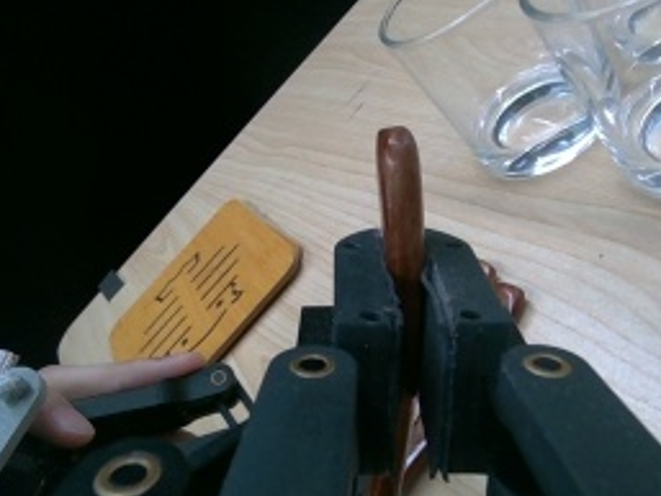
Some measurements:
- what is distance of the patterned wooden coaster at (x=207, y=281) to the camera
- 37.1 centimeters.
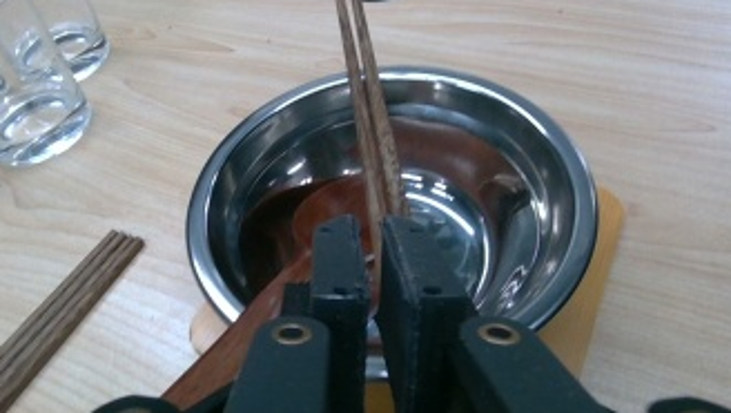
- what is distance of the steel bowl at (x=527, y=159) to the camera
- 18.4 centimeters.
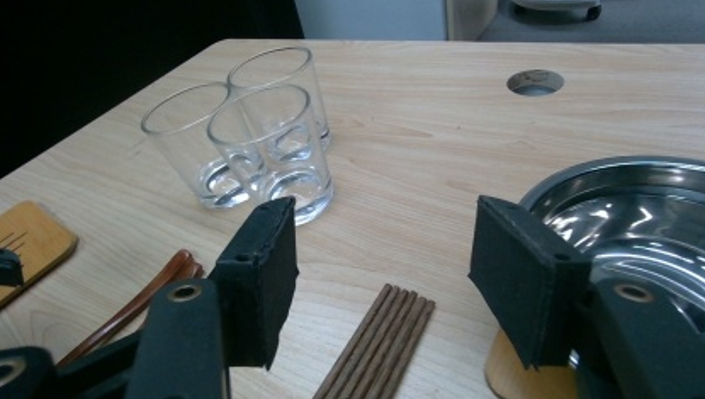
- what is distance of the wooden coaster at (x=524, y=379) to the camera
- 17.3 centimeters.
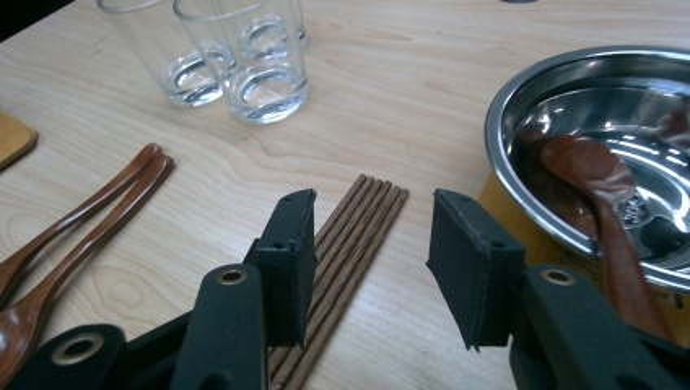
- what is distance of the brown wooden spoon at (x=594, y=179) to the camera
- 16.7 centimeters.
